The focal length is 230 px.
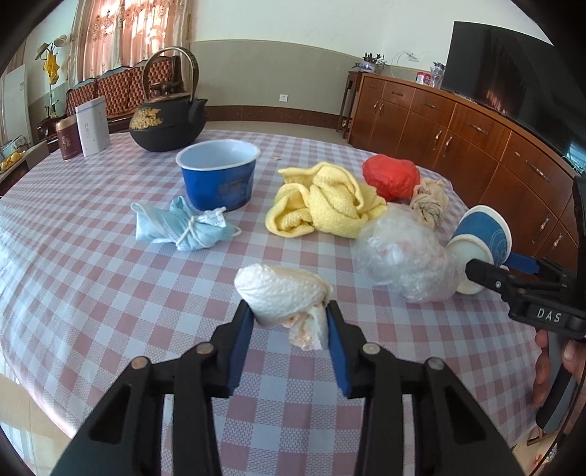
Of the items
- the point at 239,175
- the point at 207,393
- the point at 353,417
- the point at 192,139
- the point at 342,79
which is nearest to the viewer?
the point at 207,393

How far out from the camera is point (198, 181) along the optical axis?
0.597ft

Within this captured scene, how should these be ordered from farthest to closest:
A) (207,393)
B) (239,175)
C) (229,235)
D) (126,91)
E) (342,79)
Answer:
(342,79) → (126,91) → (239,175) → (229,235) → (207,393)

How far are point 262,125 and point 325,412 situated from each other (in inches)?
97.50

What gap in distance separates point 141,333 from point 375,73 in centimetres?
267.3

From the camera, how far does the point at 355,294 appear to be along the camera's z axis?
15.9 centimetres

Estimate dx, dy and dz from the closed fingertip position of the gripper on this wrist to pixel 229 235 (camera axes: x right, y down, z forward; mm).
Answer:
(-43, -46, 37)

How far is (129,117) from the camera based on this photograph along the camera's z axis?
1292mm

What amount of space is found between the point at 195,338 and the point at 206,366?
0.059 m

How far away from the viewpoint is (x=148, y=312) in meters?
0.126

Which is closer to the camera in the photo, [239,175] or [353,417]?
[353,417]

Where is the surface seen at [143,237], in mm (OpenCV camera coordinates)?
(-111, -9, 149)

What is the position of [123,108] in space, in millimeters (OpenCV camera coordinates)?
(-1698, -1482, 1521)

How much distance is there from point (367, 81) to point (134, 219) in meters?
2.130

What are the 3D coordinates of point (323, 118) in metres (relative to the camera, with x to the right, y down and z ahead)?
(0.440, -1.534, 2.271)

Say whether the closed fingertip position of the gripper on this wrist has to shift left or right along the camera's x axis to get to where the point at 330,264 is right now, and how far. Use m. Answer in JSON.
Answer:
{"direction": "right", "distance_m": 0.036}

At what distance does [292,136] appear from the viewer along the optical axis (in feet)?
6.331

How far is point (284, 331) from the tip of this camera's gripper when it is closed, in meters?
0.016

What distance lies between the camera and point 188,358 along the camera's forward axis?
0.227ft

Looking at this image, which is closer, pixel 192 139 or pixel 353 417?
pixel 353 417

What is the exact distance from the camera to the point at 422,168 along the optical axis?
1.363ft

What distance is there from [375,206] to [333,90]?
101.07 inches

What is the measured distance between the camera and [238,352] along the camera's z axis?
0.271 ft

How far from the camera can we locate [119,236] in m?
0.171

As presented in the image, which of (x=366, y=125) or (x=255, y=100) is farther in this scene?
(x=255, y=100)

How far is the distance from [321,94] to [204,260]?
261.0 centimetres

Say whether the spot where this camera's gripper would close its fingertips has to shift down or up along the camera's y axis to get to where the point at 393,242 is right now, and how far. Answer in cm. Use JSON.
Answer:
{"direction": "up", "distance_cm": 4.0}
